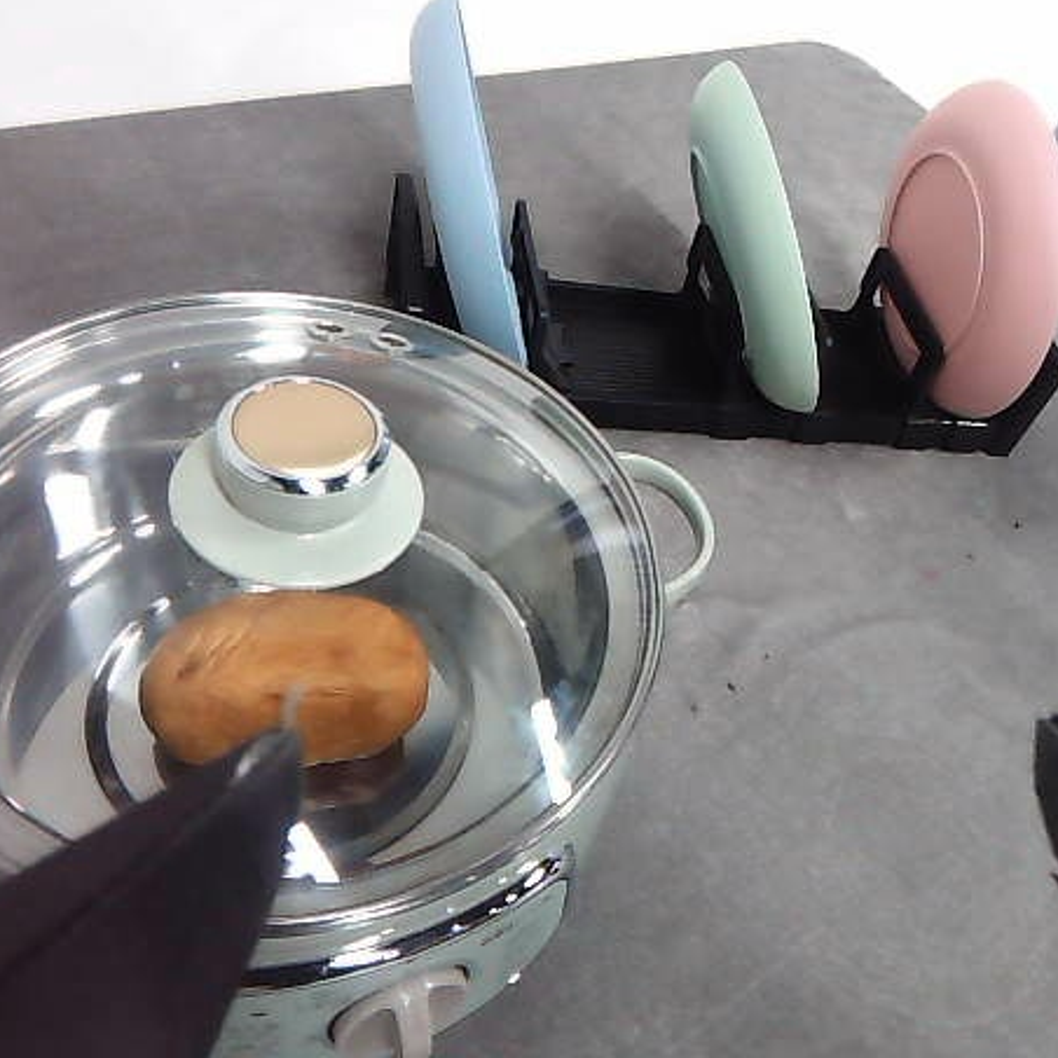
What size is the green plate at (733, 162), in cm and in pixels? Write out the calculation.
Actual span ≈ 19.2 cm
Edges: (710, 73), (795, 411)
Apparent span = √((795 - 710)² + (411 - 73)²) = 349 px
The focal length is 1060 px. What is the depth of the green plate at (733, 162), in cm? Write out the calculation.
Depth = focal length · actual span / apparent span = 1060 · 19.2 / 349 = 58.3 cm
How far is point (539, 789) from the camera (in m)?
0.318
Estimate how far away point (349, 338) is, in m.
0.410
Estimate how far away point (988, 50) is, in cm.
140.6
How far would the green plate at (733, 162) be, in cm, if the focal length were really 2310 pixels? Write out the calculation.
Depth = focal length · actual span / apparent span = 2310 · 19.2 / 349 = 127.1 cm
